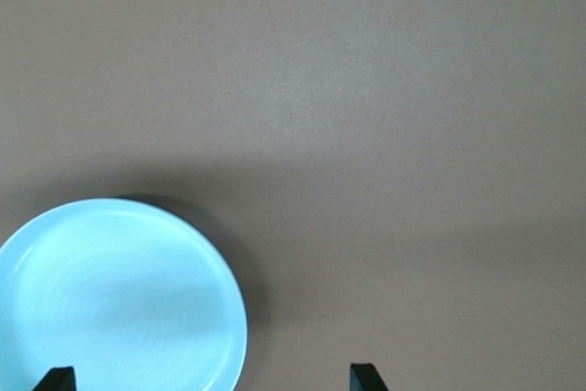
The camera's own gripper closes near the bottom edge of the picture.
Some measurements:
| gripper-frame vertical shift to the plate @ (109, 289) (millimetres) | 20 down |
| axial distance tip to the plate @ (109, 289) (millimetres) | 166 |
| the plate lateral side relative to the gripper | left |
